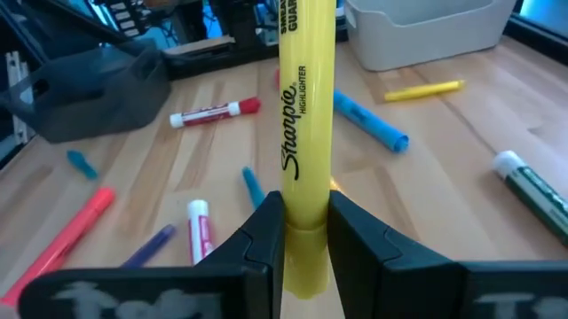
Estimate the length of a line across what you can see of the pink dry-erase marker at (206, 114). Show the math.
Actual span ≈ 12.1 cm
Edges: (171, 122), (260, 103)
Span in the image = √((260 − 171)² + (122 − 103)²) = 91 px
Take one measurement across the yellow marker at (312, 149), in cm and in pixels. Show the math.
Actual span ≈ 1.6 cm
Edges: (280, 149), (330, 149)
Span in the image = 330 − 280 = 50 px
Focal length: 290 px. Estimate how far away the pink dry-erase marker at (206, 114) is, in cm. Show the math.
Distance = focal length × actual span / span in the image = 290 × 12.1 / 91 = 38.6 cm
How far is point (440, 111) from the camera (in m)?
0.303
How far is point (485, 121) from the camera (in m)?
0.278
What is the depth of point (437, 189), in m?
0.234
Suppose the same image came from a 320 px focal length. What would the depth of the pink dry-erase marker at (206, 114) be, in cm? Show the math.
Distance = focal length × actual span / span in the image = 320 × 12.1 / 91 = 42.5 cm
